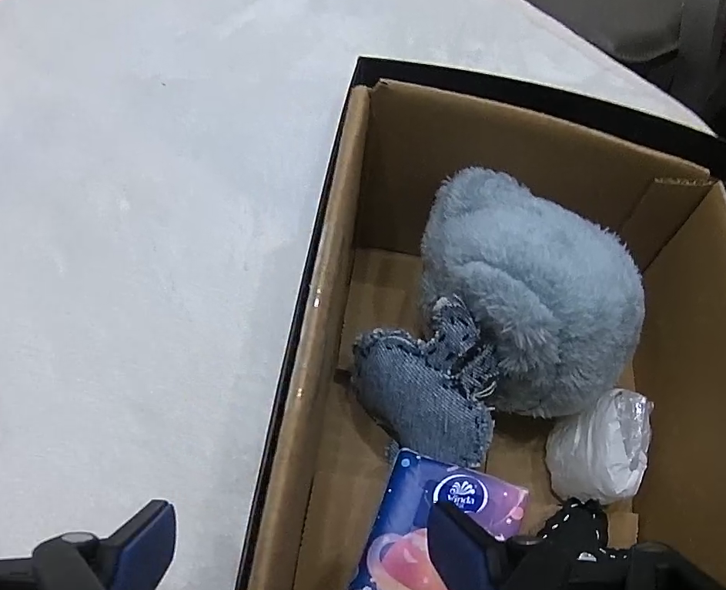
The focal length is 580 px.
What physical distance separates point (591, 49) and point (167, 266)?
14.83 inches

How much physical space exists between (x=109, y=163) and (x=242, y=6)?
8.07 inches

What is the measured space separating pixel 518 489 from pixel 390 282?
11.7 cm

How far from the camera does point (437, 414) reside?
20.0 cm

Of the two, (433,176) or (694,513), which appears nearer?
(694,513)

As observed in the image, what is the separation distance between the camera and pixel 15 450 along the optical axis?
219 mm

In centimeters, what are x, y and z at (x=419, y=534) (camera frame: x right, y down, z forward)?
(2.0, 8.0, 18.2)

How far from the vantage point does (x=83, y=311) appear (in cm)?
26.3

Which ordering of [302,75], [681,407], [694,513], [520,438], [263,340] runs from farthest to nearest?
[302,75]
[263,340]
[520,438]
[681,407]
[694,513]

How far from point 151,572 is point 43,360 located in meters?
0.18

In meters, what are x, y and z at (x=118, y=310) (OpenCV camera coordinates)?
(-0.120, 0.006, 0.264)

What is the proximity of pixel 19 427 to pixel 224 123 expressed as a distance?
0.22 meters

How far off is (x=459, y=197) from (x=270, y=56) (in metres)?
0.25

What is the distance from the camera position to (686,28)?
0.50 meters

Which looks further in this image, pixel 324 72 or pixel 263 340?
pixel 324 72

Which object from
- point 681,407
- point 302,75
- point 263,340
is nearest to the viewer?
point 681,407

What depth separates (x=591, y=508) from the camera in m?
0.20

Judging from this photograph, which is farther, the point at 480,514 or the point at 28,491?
the point at 28,491

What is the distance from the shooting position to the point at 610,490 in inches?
7.54

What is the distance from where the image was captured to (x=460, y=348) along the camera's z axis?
7.69 inches

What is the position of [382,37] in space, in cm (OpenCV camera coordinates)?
(1.8, -19.9, 41.0)

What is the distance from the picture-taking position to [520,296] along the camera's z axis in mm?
181

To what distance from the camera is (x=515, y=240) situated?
0.619 feet
